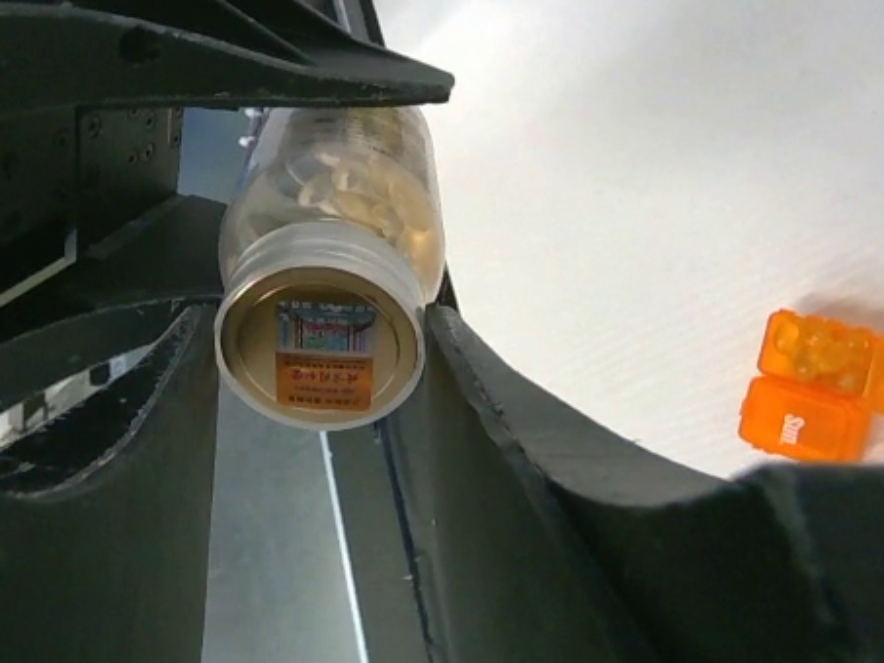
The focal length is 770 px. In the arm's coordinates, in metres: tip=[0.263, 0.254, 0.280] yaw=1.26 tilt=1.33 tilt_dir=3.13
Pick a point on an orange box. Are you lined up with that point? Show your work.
Orange box: at (799, 422)
Where the gripper would land if lowered vertically: (326, 318)
Error right in the image: about -0.008 m (measured parallel to the ground, though from here the point appears right of the landing spot)
Error up in the image: about -0.012 m
Image right, in the arm's axes = (cos(yaw), sin(yaw)) = (cos(1.26), sin(1.26)) = (0.306, 0.952)
Image up, in the arm's axes = (-sin(yaw), cos(yaw)) = (-0.952, 0.306)
Move = error right * image right + error up * image up = -0.008 * (0.306, 0.952) + (-0.012) * (-0.952, 0.306) = (0.009, -0.011) m
Goal = tip + move = (0.263, 0.254) + (0.009, -0.011) = (0.272, 0.243) m
Length of the move = sqrt(0.009^2 + (-0.011)^2) = 0.014 m
Lined up (within 0.02 m)? 0.014 < 0.02, so yes
